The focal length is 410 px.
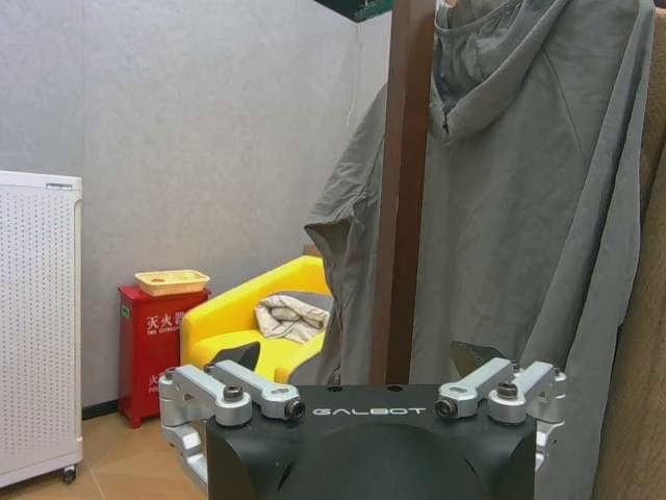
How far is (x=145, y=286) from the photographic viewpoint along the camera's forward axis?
1777 mm

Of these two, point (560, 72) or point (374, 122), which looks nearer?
point (560, 72)

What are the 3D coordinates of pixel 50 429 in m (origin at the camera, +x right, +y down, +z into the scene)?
(-0.965, 0.592, 1.380)

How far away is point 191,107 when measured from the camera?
1.97m

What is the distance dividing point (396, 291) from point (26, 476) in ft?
5.10

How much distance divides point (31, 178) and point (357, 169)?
1146 mm

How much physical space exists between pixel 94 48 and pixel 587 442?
2.07 metres

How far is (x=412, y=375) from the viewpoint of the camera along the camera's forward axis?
1.778 feet

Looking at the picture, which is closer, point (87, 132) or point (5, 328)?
point (5, 328)

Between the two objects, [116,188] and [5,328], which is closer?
[5,328]

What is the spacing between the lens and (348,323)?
677 mm

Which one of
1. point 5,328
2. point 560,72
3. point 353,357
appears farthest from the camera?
point 5,328

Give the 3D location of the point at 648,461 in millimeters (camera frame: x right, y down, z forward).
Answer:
(255, 168, 331)

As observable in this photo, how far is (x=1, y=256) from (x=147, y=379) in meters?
0.78

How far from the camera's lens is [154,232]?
1.93m

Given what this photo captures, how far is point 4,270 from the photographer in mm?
1247

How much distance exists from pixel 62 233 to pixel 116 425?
91.4 centimetres

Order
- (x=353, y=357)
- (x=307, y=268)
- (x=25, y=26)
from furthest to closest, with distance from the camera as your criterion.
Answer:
(x=307, y=268)
(x=25, y=26)
(x=353, y=357)

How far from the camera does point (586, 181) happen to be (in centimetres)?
34.0

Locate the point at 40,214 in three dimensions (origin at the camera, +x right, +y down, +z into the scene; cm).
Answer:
(-93.6, -13.0, 129.1)

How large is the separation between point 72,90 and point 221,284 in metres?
1.09

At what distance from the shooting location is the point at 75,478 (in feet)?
4.72

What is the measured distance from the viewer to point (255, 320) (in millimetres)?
1993
